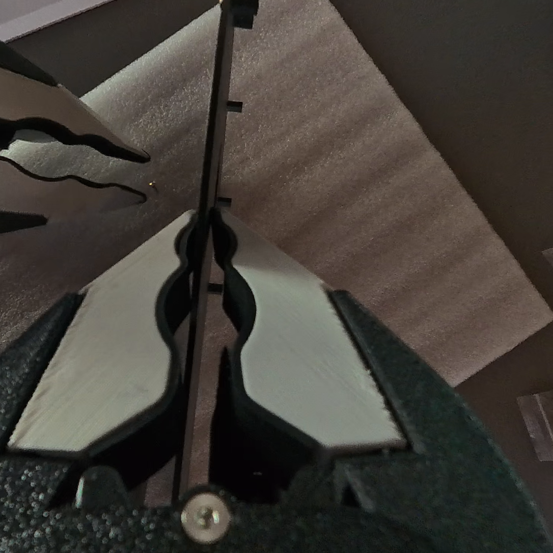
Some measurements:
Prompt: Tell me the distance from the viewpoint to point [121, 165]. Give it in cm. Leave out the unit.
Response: 24.4

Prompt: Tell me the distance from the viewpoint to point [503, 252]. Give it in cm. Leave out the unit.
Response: 28.2

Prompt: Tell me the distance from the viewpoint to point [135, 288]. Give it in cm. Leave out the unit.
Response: 9.3

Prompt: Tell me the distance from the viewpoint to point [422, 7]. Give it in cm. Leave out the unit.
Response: 27.1

